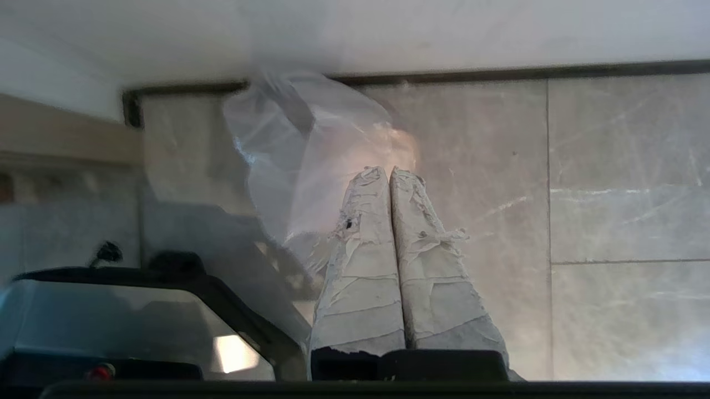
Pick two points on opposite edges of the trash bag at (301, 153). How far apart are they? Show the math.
Actual size ~ 22.8 cm
Edges: (254, 203), (360, 93)
Size in the image = sqrt((360 - 254)**2 + (203 - 93)**2) = 153 px
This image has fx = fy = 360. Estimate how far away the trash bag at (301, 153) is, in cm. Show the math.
Distance from the camera = focal length * actual size / size in the image = 360 * 22.8 / 153 = 53.6 cm
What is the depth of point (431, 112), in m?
0.715
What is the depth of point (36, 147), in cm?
49.8
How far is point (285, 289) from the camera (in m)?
0.731
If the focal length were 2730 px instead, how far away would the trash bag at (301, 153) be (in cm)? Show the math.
Distance from the camera = focal length * actual size / size in the image = 2730 * 22.8 / 153 = 406.8 cm
